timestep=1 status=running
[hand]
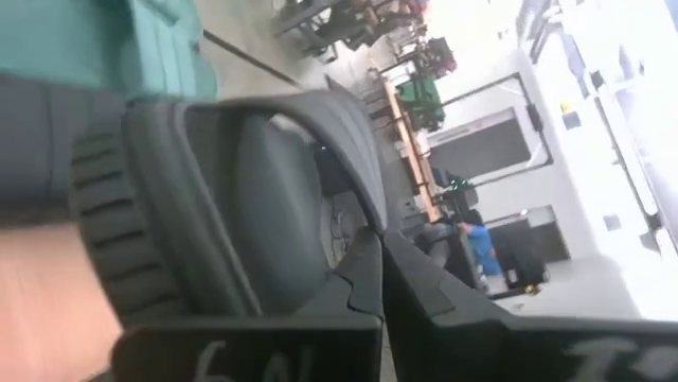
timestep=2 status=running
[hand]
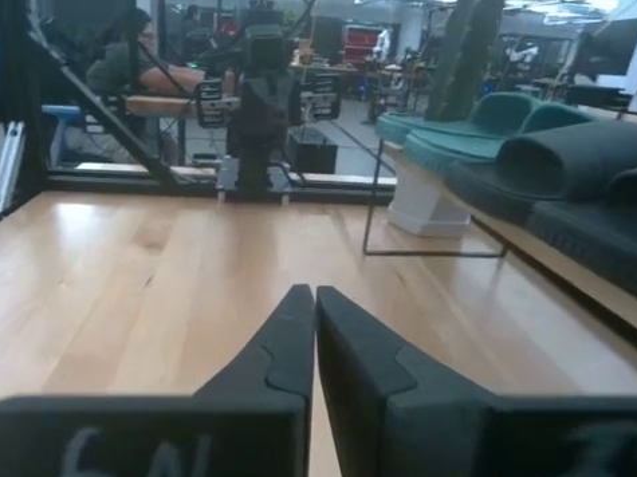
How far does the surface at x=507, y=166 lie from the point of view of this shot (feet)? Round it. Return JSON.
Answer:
{"estimate_ft": 1}
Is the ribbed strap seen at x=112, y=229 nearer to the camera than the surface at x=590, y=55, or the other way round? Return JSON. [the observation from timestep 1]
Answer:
{"estimate": "ribbed strap seen at x=112, y=229"}
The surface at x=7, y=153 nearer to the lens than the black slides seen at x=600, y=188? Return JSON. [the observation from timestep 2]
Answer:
{"estimate": false}
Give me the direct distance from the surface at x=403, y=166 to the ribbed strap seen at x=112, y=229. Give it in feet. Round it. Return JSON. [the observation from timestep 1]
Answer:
{"estimate_ft": 10}
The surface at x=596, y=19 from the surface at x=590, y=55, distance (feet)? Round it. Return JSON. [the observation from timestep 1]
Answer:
{"estimate_ft": 1}
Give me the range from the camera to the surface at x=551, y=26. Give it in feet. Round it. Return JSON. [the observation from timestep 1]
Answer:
{"estimate_ft": 11}
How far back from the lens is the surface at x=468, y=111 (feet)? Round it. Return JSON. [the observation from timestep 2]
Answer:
{"estimate_ft": 2}
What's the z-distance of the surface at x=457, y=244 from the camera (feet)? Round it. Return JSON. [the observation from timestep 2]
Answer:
{"estimate_ft": 2}
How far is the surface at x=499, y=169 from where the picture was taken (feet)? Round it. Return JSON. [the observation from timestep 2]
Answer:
{"estimate_ft": 1}
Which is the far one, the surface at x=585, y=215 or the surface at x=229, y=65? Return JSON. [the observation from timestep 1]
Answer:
{"estimate": "surface at x=585, y=215"}
